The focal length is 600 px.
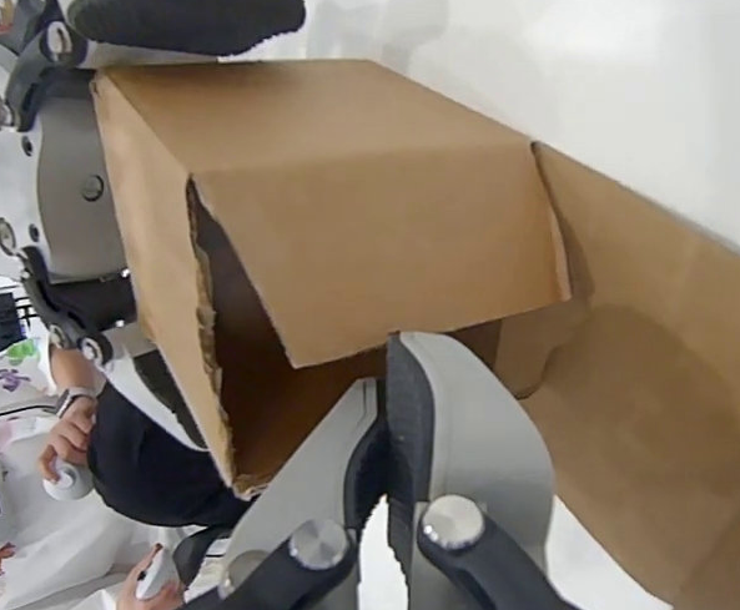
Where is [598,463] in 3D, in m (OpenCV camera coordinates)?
(0.054, 0.037, 0.136)

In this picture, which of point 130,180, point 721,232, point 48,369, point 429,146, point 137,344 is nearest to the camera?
point 721,232

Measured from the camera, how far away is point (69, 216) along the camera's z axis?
0.607 ft

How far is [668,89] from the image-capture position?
0.110 meters

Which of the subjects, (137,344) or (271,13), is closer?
(271,13)

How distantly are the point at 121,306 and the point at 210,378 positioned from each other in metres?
0.078

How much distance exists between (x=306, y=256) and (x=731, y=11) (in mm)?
84

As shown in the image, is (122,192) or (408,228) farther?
(122,192)

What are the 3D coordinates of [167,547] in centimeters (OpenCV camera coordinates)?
(-30.7, 35.8, 86.9)

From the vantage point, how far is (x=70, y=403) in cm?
85.8

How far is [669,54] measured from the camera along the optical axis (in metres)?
0.108

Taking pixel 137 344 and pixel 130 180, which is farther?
pixel 137 344

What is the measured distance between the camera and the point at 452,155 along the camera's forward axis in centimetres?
13.1

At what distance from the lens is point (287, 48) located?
0.244 metres

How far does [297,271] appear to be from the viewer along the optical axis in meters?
0.113

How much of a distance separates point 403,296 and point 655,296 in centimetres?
5.1

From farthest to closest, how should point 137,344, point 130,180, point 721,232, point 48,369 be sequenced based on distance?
point 48,369, point 137,344, point 130,180, point 721,232

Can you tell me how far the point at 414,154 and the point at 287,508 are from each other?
7.6 cm

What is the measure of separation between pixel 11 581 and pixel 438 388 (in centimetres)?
99.0

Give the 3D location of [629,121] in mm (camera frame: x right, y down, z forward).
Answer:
(51, -37, 118)

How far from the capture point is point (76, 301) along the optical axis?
19.1 cm

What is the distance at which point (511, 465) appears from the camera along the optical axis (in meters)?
0.089

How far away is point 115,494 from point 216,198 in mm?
634
